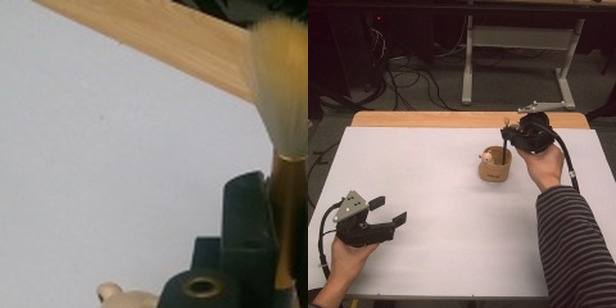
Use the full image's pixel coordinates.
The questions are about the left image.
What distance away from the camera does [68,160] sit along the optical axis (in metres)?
0.34

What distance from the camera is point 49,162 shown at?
34.6 cm

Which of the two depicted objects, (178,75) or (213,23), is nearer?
(178,75)

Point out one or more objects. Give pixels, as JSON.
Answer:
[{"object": "brush", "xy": [287, 140]}]

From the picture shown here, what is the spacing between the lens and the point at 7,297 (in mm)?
278

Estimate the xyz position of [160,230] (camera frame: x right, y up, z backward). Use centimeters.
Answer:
(0.5, -4.7, -28.9)

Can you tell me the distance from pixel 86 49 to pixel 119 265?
0.22m

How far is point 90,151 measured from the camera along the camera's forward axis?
0.35 meters

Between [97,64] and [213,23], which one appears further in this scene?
[213,23]

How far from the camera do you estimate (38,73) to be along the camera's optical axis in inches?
16.51

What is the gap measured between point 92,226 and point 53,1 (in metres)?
0.32

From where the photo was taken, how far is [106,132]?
35.7cm

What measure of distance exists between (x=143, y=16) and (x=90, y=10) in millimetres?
57

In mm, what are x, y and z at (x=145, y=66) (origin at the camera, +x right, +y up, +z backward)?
(-5, 71, -404)

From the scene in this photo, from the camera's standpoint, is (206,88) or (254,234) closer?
(254,234)

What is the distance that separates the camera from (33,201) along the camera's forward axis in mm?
324

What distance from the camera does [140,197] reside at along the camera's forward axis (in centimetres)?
31.0

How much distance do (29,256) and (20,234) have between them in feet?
0.06
